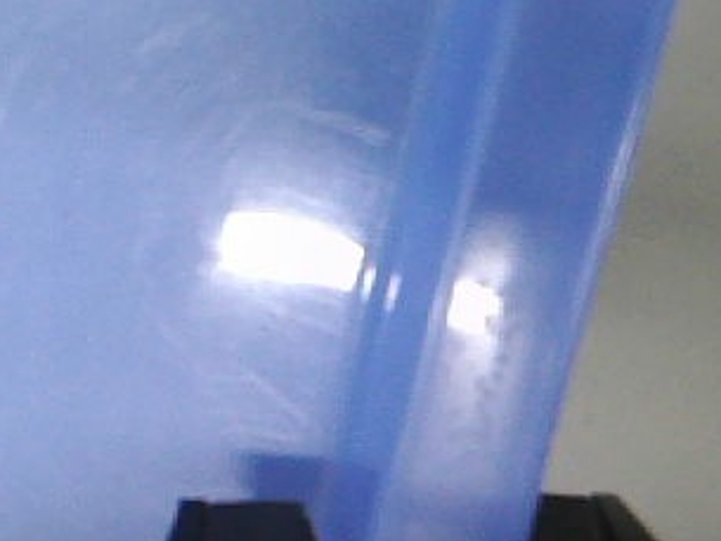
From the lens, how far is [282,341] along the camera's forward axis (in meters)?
0.150

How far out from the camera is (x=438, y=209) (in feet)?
0.460

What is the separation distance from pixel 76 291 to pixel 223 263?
0.066ft

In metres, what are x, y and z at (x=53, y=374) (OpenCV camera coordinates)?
(-0.040, 0.014, 0.155)

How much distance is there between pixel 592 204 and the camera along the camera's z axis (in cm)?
10.0

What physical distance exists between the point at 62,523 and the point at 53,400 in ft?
0.054

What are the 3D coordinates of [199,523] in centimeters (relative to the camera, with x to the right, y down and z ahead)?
(-1.4, 2.2, 10.3)

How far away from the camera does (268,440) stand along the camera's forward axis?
15.3 centimetres

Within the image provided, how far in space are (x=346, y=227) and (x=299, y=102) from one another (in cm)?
1.7

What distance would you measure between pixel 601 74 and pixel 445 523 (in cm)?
4.0

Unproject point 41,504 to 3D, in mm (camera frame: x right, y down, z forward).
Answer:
(-42, 31, 156)

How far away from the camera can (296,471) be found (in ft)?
0.498

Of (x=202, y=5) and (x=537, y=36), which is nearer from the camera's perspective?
(x=537, y=36)

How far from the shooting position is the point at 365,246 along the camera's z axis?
0.484 ft

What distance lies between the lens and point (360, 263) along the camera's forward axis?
148mm

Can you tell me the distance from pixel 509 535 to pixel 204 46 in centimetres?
8.3

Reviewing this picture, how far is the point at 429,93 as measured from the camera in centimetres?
14.7

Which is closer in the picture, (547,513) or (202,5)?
(547,513)

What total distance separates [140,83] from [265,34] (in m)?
0.018

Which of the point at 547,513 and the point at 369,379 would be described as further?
the point at 369,379

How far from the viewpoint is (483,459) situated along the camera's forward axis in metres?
0.096
